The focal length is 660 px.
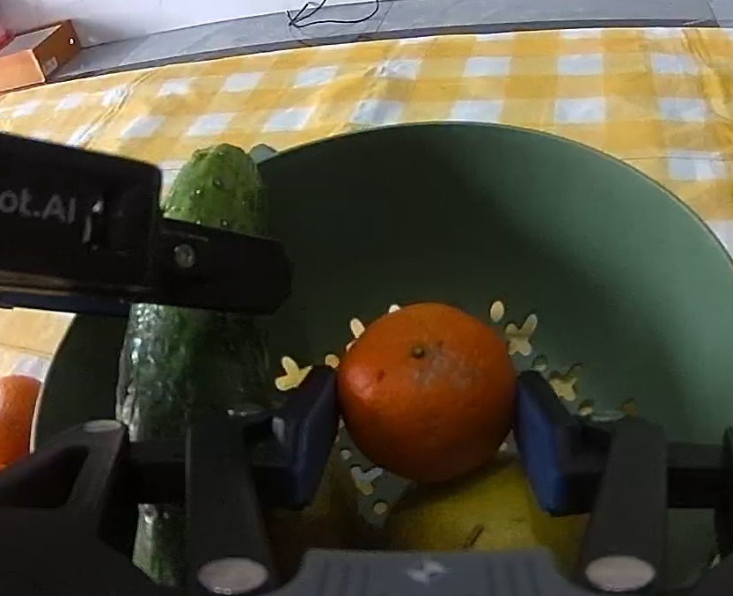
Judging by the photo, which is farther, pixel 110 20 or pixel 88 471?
pixel 110 20

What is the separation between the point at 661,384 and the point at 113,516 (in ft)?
0.538

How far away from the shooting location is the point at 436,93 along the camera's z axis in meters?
0.397

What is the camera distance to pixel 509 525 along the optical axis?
13.5cm

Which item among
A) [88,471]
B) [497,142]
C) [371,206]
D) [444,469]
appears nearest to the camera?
[88,471]

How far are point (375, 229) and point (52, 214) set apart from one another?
0.164 metres

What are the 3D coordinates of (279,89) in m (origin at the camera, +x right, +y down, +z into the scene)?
(-0.064, -0.146, 0.450)

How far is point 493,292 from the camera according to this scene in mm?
250

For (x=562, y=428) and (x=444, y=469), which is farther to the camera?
(x=444, y=469)

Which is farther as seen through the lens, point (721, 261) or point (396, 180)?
point (396, 180)

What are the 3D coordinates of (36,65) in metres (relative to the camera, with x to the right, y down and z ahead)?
(-1.037, -0.682, 1.765)

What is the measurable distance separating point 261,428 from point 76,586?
0.046 metres

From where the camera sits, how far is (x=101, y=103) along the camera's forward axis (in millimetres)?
511

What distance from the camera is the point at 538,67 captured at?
397mm

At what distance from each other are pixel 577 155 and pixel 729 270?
0.068m

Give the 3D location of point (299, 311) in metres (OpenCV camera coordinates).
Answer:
(-0.026, 0.005, 0.255)

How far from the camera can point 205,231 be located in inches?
5.21

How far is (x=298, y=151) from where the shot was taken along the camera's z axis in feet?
0.756

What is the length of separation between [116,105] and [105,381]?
0.379 metres

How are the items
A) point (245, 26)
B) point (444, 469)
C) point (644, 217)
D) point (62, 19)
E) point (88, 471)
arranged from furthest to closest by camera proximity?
1. point (62, 19)
2. point (245, 26)
3. point (644, 217)
4. point (444, 469)
5. point (88, 471)

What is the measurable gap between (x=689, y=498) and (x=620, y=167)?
129mm

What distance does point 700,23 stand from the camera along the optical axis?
47.52 inches

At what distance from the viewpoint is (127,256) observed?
100mm
